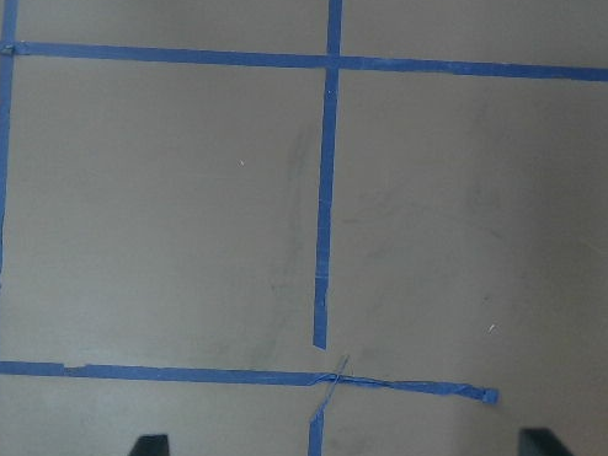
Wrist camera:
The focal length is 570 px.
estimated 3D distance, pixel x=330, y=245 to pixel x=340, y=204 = 3 cm.
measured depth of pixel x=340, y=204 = 43 cm.
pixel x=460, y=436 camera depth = 43 cm.
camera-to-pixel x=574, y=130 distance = 43 cm.
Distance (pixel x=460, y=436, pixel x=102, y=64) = 39 cm.
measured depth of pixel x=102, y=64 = 43 cm.
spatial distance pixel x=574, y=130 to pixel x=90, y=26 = 37 cm.
